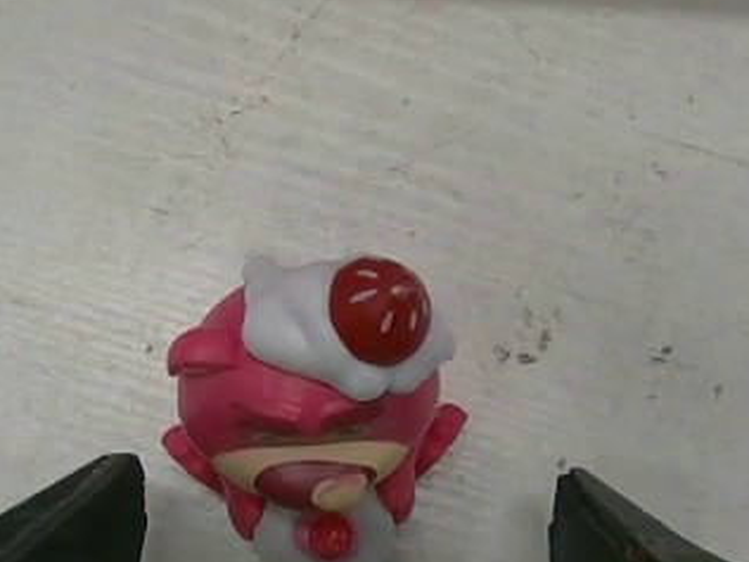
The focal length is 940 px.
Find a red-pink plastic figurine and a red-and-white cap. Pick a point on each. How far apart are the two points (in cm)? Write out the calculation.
Red-pink plastic figurine: at (316, 420), depth ≈ 11.6 cm
Red-and-white cap: at (354, 323), depth ≈ 11.1 cm
Gap across the image ≈ 1.3 cm
Depth gap = 11.6 − 11.1 = 0.5 cm
Straight-line distance = √(gap across the image² + depth gap²) = √(1.3² + 0.5²) = 1.4 cm
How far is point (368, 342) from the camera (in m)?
0.111
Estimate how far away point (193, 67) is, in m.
0.183
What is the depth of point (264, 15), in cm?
18.6
